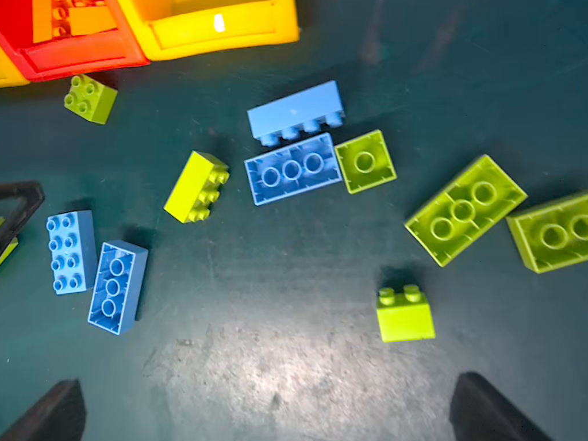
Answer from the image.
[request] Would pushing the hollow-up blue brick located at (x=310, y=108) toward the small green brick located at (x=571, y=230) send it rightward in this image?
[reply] yes
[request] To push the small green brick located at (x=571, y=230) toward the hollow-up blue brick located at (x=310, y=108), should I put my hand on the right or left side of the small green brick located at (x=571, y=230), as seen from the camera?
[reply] right
